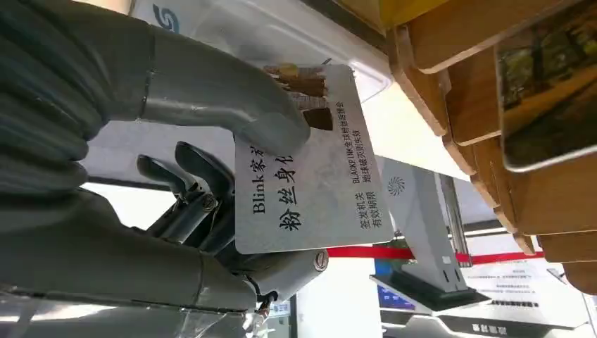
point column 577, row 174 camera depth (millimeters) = 133
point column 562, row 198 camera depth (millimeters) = 134
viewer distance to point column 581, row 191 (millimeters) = 130
